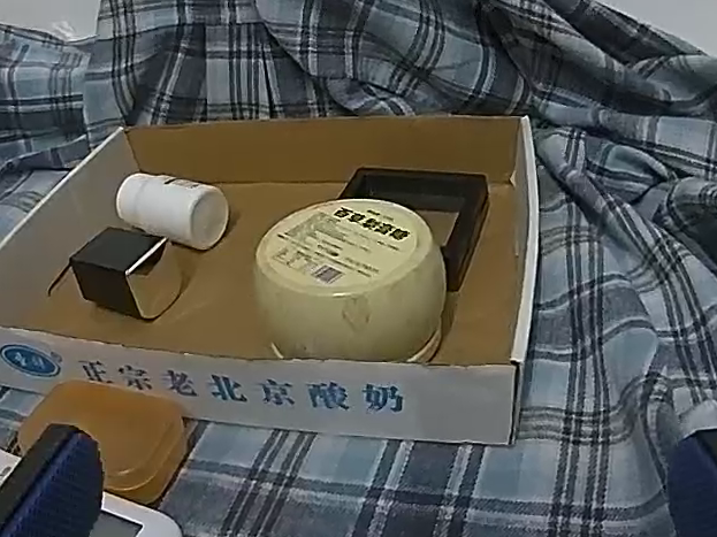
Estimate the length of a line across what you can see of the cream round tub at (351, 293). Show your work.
Real size ≈ 6.9 cm
Edge pixels: (254, 280), (447, 280)
Size in the image = 447 − 254 = 193 px
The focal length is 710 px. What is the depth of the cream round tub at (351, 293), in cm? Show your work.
Depth = focal length × real size / size in the image = 710 × 6.9 / 193 = 25.4 cm
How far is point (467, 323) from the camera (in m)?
0.29
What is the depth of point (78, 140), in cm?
41.1
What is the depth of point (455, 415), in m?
0.23
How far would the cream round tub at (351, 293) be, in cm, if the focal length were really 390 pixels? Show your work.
Depth = focal length × real size / size in the image = 390 × 6.9 / 193 = 13.9 cm
